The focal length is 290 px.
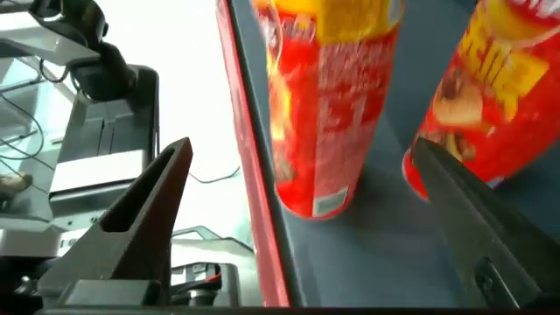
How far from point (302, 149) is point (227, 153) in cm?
127.4

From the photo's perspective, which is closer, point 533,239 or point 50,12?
point 533,239

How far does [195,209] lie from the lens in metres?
1.263

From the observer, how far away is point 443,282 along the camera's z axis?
201 mm

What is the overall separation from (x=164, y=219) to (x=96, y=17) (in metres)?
0.463

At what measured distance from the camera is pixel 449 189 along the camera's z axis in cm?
9.6

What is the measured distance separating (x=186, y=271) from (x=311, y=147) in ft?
3.030

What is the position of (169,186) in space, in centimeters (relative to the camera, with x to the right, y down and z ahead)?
(-3.9, 1.0, 10.2)

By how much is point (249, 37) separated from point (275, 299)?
305 millimetres

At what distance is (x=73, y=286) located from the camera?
0.063 metres

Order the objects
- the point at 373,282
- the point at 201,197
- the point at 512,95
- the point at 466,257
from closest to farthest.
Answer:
the point at 466,257, the point at 512,95, the point at 373,282, the point at 201,197

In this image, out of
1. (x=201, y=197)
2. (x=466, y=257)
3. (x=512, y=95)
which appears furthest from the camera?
(x=201, y=197)

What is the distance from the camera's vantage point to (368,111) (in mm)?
127

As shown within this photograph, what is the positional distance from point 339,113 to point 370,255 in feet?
0.462

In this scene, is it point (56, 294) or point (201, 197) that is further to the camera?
point (201, 197)

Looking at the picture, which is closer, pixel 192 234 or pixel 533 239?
pixel 533 239

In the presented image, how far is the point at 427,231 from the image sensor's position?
219 millimetres

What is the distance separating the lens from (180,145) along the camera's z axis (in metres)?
0.114

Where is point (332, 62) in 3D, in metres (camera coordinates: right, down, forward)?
(0.019, -0.033, 0.100)

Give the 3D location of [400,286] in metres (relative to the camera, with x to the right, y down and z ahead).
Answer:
(0.088, 0.093, 0.205)

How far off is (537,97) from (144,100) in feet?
1.709

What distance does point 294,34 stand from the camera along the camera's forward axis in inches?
3.70

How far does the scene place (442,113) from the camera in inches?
7.34
